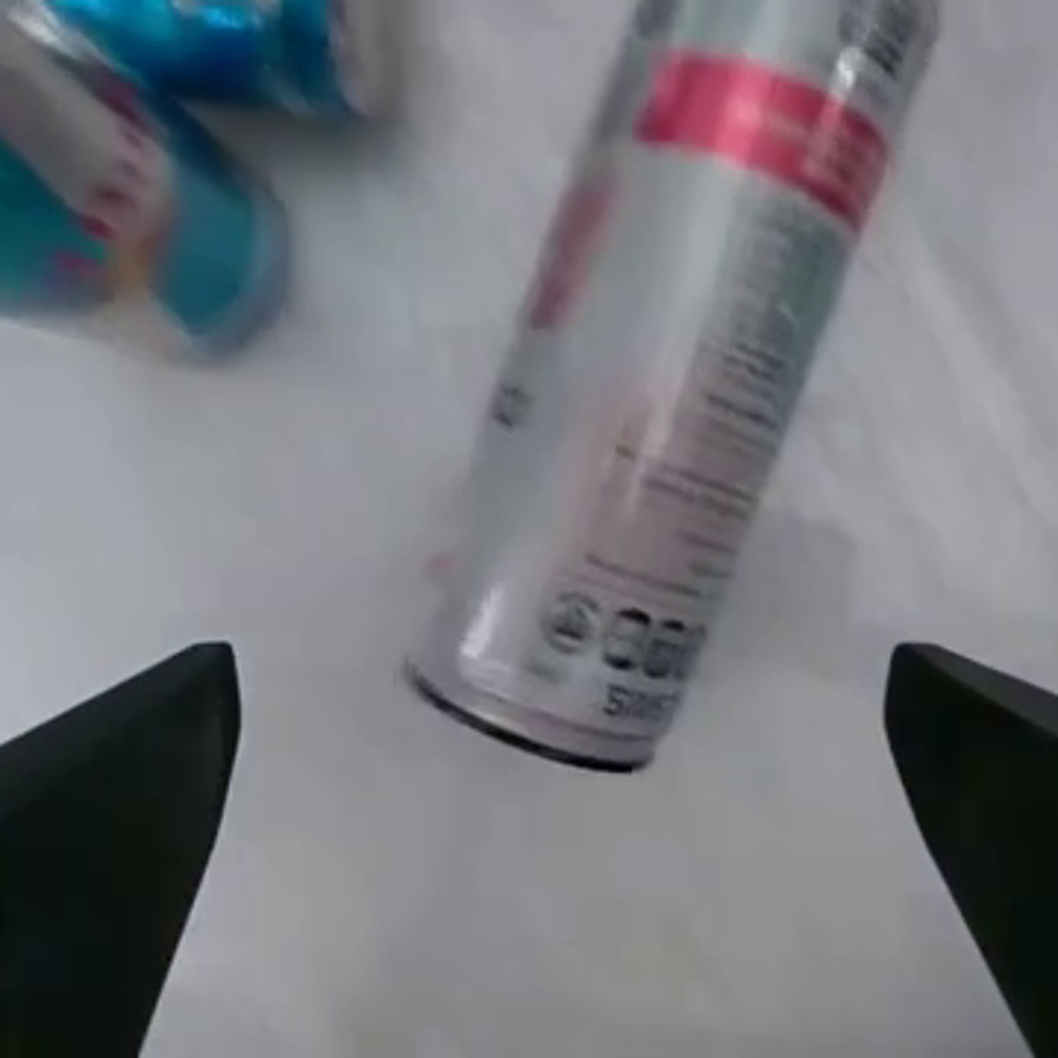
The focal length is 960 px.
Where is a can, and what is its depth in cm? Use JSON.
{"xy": [762, 86], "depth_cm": 15.8}
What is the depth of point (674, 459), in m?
0.168
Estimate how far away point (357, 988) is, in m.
0.237
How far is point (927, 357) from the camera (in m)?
0.212
